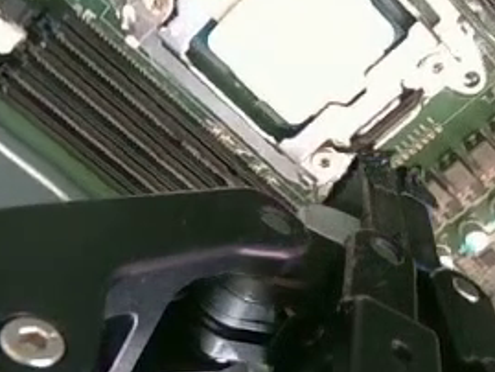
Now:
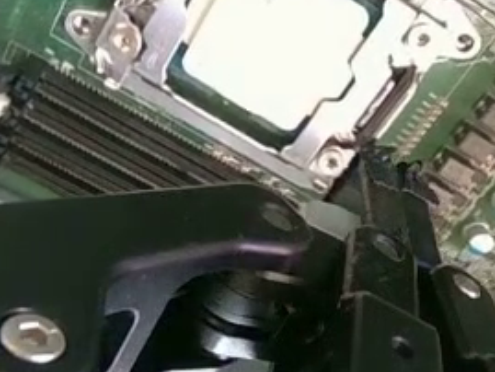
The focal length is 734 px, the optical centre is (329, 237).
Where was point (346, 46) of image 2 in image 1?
[366, 58]
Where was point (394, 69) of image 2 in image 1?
[404, 88]
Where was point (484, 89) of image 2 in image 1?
[478, 125]
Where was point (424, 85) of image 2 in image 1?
[426, 109]
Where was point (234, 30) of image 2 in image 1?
[266, 18]
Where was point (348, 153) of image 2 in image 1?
[343, 156]
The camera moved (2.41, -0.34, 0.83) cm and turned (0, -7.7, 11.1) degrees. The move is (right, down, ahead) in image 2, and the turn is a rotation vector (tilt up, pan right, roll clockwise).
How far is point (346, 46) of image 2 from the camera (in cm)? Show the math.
Match in image 1: (366, 58)
Lens distortion: small
Corrected for the turn = (366, 58) rotated by (0, 7.7, -11.1) degrees = (430, 42)
Disparity in x = 430 - 346 = 84 px
Pixels from centre = 430 - 329 = 101 px
Depth = (focal length · move right - pixels from centre · move ahead) / disparity = (734 · 2.41 - 101 · 0.83) / 84 = (1768.94 - 83.83) / 84 = 1685.11 / 84 = 20.1 cm
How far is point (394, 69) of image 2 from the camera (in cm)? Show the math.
Match in image 1: (404, 88)
Lens distortion: small
Corrected for the turn = (404, 88) rotated by (0, 7.7, -11.1) degrees = (474, 63)
Disparity in x = 474 - 394 = 80 px
Pixels from centre = 474 - 329 = 145 px
Depth = (focal length · move right - pixels from centre · move ahead) / disparity = (734 · 2.41 - 145 · 0.83) / 80 = (1768.94 - 120.35) / 80 = 1648.59 / 80 = 20.6 cm
